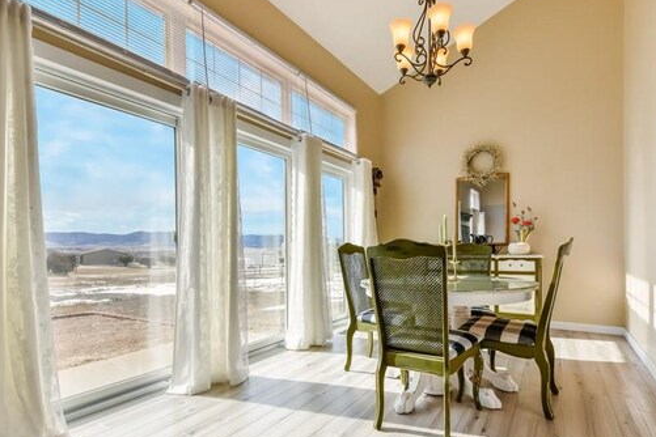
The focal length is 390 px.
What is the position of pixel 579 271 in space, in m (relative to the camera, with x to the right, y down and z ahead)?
(2.86, 0.60, 4.22)

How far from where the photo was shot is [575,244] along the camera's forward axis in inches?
168

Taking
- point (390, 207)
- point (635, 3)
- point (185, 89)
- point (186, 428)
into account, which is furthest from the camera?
point (390, 207)

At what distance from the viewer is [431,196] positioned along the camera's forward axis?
5.13 metres

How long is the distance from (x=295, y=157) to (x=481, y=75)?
2.73 m

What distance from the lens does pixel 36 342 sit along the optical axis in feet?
6.11

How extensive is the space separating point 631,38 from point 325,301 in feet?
13.0

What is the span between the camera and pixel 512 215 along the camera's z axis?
15.0 feet

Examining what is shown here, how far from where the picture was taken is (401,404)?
87.1 inches

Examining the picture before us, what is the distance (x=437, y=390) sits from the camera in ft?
8.02

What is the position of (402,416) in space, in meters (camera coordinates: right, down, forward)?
(0.44, 1.15, 2.17)

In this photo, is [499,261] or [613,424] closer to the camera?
[613,424]

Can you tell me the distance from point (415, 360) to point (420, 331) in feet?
0.53

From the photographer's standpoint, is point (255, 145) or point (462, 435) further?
point (255, 145)

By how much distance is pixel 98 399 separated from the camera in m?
2.39

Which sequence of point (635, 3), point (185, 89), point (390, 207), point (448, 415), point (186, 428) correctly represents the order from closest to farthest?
point (448, 415) < point (186, 428) < point (185, 89) < point (635, 3) < point (390, 207)

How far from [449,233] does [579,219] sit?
147 centimetres

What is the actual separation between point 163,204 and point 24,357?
4.12ft

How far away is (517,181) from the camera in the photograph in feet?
15.0

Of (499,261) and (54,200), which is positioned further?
(499,261)

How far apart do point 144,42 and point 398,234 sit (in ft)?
12.3

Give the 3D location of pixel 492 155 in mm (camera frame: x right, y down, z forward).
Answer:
(2034, -774, 4720)

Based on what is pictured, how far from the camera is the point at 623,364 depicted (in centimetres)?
299
